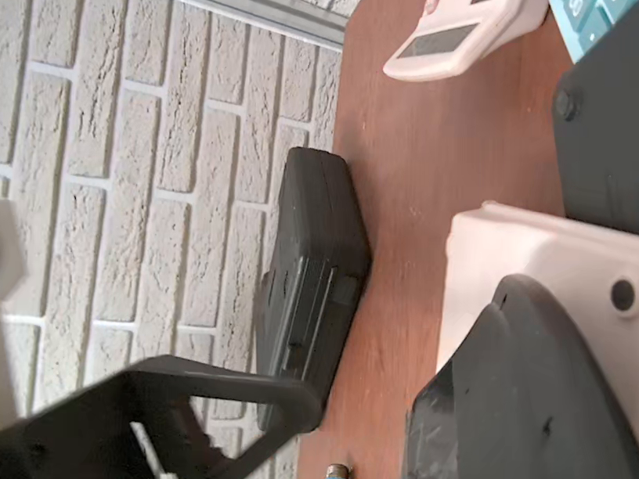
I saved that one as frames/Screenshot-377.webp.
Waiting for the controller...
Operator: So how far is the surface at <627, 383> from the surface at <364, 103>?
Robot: 474 mm
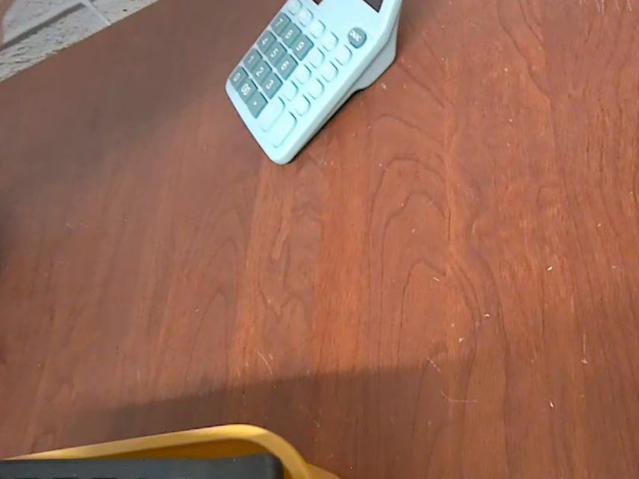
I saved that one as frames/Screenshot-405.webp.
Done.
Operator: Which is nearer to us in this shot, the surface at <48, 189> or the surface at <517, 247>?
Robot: The surface at <517, 247>
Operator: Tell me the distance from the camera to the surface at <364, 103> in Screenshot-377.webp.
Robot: 560 mm
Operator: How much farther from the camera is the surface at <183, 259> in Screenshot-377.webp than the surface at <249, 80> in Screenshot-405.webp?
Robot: 294 mm
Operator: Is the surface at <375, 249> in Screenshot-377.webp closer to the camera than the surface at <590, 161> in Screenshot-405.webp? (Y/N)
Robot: N
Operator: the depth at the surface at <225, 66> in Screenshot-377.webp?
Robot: 770 mm
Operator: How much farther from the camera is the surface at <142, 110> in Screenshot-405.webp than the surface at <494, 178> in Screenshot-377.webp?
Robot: 284 mm
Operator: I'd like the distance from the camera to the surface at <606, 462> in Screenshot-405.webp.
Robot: 189 mm
